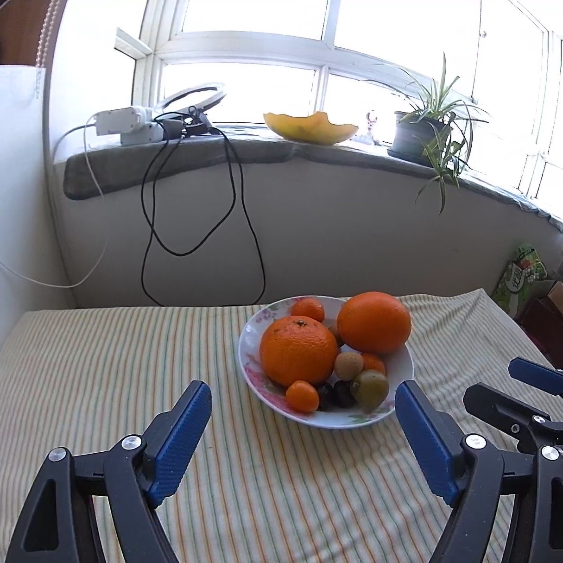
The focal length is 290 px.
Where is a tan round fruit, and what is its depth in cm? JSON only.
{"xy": [349, 365], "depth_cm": 24.2}
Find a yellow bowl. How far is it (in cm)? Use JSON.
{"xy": [309, 128], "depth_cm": 41.4}
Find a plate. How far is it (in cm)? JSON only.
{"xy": [249, 343], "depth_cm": 27.7}
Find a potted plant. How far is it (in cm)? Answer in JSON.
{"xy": [425, 135], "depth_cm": 44.7}
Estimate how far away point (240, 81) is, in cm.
88.5
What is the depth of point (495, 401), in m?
0.121
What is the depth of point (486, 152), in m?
1.284
